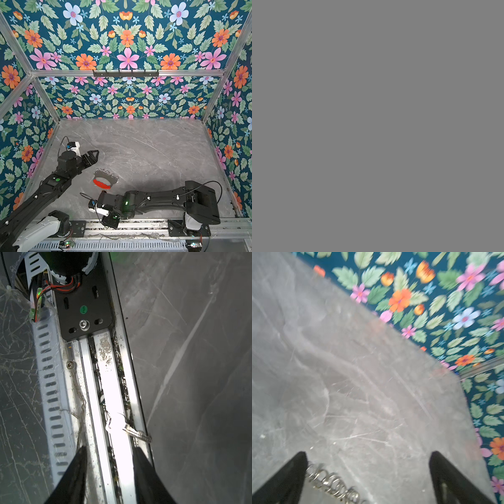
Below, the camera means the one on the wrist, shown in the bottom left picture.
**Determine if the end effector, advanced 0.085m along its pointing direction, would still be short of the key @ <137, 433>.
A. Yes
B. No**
B

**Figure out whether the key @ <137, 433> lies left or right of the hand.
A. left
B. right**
B

